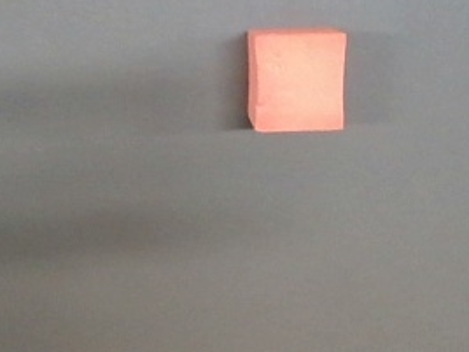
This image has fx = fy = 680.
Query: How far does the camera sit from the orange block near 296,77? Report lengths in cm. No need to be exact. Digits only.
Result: 44
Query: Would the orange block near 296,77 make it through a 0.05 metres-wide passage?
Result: no
